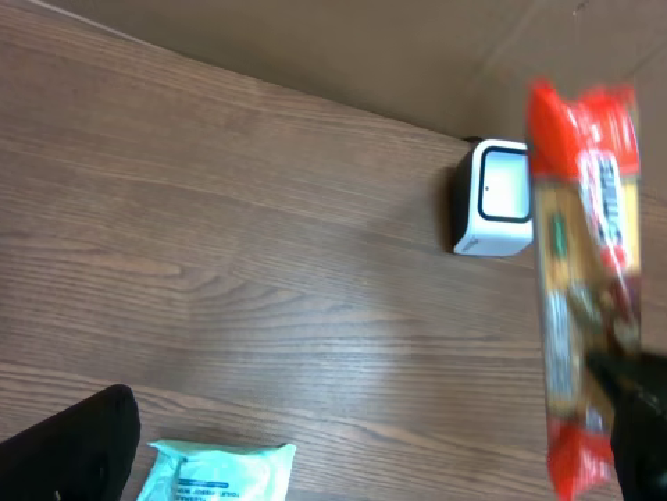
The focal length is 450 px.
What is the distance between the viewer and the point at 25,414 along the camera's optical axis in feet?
1.403

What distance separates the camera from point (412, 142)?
591 mm

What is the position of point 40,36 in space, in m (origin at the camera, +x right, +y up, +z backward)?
(-0.333, 0.244, -0.540)

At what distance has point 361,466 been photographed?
462 mm

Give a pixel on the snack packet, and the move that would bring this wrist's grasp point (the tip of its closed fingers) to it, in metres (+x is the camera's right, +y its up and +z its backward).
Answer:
[587,279], offset (0.154, 0.016, -0.179)

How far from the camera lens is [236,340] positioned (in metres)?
0.479

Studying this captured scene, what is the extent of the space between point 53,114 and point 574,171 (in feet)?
1.729

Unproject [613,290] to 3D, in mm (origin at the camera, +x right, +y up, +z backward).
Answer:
(175, -25, -267)

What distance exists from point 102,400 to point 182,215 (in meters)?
0.442

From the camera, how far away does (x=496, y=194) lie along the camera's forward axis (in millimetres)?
504

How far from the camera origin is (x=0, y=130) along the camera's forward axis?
0.500 meters

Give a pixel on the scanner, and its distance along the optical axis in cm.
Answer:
(495,199), 50.4 cm

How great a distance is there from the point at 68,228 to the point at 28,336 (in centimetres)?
11.0

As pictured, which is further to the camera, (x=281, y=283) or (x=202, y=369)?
(x=281, y=283)

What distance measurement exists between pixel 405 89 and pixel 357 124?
2.93 inches

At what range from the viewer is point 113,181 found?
50.5 centimetres

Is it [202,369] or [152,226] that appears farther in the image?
[152,226]

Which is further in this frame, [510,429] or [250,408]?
[510,429]

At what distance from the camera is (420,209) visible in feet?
1.851
